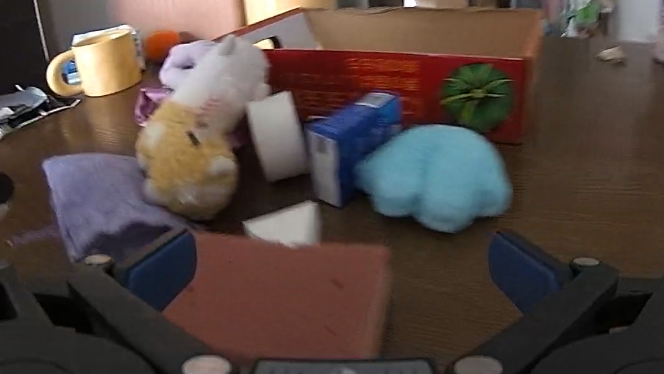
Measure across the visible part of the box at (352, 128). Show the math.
True size: about 7.9 cm
Opposite edges: (313, 184), (378, 92)
Apparent size = sqrt((378 - 313)^2 + (184 - 92)^2) = 113 px
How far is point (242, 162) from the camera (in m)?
0.363
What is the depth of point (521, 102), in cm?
33.4
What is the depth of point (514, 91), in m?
0.333
